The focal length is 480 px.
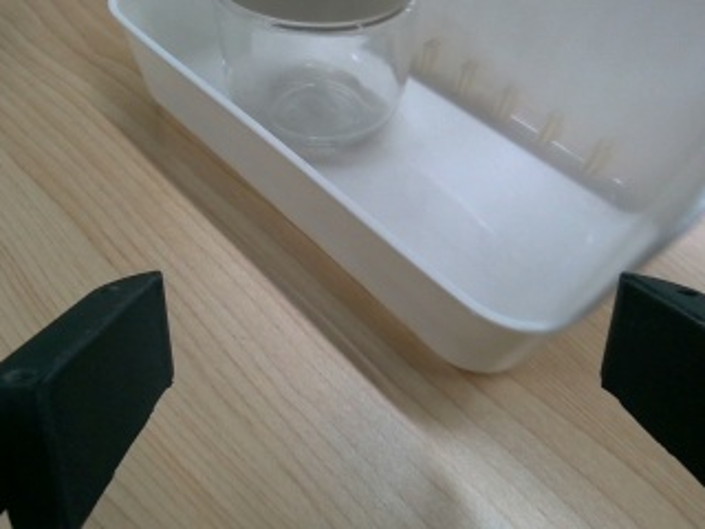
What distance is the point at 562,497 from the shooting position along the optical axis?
0.147 meters

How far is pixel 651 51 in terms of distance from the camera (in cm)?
18.6

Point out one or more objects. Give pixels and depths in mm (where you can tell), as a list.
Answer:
- clear glass jar (318, 76)
- white rectangular tray (362, 254): 155 mm

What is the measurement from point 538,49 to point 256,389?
0.616 feet

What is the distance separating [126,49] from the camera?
0.262 m

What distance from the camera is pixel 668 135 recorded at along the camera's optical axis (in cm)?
19.4

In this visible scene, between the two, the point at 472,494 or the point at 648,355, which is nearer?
the point at 648,355

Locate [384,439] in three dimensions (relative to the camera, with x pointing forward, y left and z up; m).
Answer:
(0.153, -0.010, -0.056)

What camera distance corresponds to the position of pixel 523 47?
219mm

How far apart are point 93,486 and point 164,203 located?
0.152 meters

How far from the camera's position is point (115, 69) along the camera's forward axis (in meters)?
0.251

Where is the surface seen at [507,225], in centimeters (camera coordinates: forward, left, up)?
(20.5, -6.6, 1.6)

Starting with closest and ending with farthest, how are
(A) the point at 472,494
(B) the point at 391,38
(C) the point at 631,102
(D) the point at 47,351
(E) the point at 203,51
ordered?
(D) the point at 47,351, (A) the point at 472,494, (B) the point at 391,38, (C) the point at 631,102, (E) the point at 203,51

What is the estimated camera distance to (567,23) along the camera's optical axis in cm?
20.2

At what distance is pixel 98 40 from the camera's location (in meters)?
0.266

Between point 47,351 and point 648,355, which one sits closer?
point 47,351

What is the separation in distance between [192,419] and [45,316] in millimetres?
69
